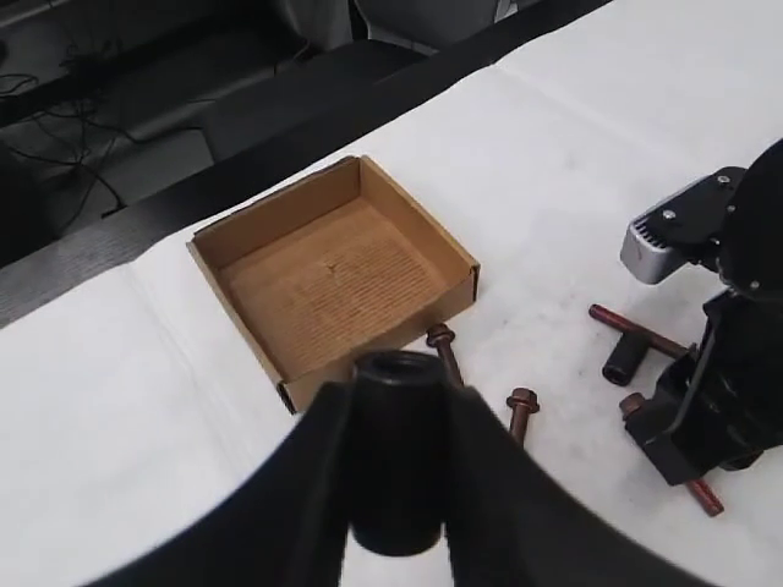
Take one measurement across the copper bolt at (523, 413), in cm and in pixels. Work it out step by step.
Real size ≈ 2.8 cm
Edge pixels: (521, 387), (525, 435)
Apparent size = √((525 - 521)² + (435 - 387)²) = 48 px
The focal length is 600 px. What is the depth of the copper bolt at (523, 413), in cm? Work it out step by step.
Depth = focal length × real size / apparent size = 600 × 2.8 / 48 = 35.0 cm
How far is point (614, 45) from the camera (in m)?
0.618
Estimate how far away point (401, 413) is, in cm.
10.2
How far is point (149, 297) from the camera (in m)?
0.463
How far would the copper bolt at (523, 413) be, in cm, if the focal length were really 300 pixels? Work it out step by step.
Depth = focal length × real size / apparent size = 300 × 2.8 / 48 = 17.5 cm
